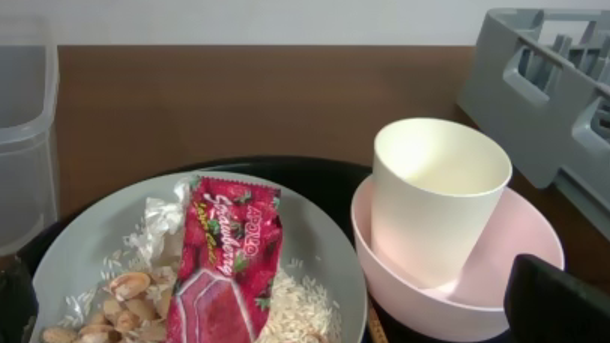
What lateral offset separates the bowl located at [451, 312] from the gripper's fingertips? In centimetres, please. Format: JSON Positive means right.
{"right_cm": 8.9}
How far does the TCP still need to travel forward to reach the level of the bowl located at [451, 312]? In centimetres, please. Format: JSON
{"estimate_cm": 10.4}
